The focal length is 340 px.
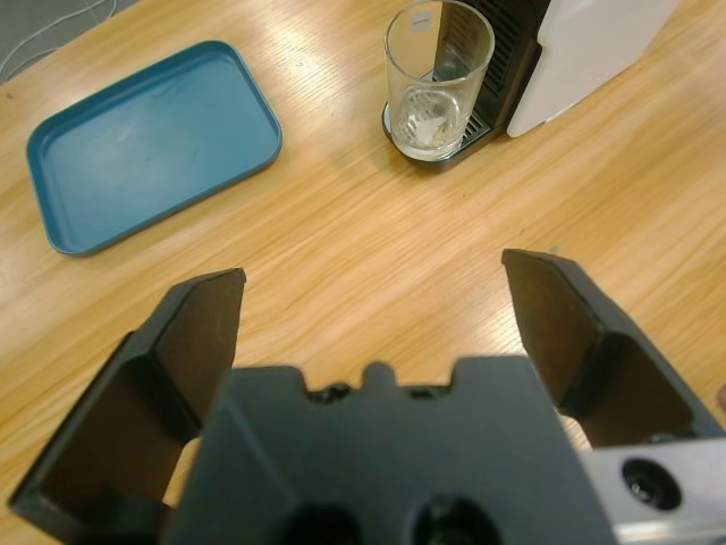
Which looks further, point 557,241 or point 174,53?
point 174,53

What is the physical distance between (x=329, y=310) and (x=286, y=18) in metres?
0.334

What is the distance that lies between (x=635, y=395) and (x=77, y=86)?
0.537 metres

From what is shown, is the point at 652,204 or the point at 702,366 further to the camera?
the point at 652,204

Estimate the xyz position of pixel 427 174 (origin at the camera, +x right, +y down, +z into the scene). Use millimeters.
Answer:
(53, -113, 318)

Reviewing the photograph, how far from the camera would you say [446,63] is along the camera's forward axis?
0.924ft

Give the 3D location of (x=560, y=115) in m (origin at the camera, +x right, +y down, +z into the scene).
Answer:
(0.186, -0.175, 0.327)

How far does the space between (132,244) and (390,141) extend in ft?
0.847

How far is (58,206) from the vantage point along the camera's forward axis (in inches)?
12.72

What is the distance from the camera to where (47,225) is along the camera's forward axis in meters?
0.308

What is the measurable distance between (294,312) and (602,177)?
307 millimetres

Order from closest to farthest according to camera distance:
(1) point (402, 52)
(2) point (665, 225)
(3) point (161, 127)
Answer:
(1) point (402, 52)
(2) point (665, 225)
(3) point (161, 127)

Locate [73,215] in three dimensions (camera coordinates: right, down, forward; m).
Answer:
(-0.287, -0.076, 0.321)

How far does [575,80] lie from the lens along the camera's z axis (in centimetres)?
28.4

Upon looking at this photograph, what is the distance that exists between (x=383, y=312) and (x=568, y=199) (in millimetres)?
198

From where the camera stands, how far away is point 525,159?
31.7 centimetres

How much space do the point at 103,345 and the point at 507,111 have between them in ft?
1.310

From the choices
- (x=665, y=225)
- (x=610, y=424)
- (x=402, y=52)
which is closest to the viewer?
(x=610, y=424)

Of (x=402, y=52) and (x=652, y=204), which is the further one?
(x=652, y=204)

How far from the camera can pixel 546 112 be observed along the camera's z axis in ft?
1.011

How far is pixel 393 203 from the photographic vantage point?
312 mm

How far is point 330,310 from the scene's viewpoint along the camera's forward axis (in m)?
0.290

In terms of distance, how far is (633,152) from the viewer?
0.314 metres
